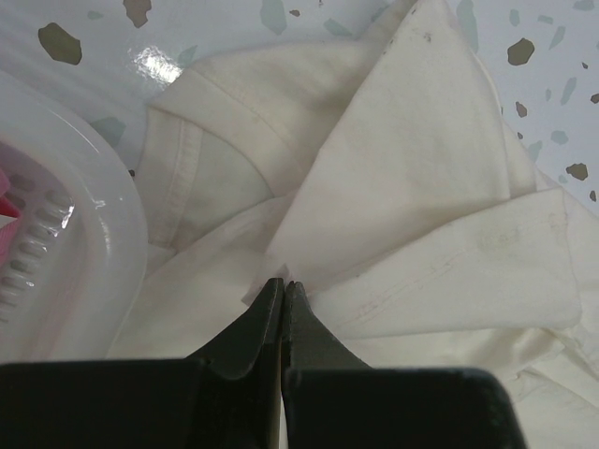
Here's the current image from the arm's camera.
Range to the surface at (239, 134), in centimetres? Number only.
18.5

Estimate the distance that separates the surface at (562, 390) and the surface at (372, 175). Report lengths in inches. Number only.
9.6

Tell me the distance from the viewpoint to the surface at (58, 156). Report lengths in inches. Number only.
3.2

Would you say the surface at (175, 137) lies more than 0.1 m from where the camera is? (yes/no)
yes

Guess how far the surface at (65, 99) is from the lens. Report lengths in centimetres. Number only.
16.9

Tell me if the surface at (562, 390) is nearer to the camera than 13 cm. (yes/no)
no

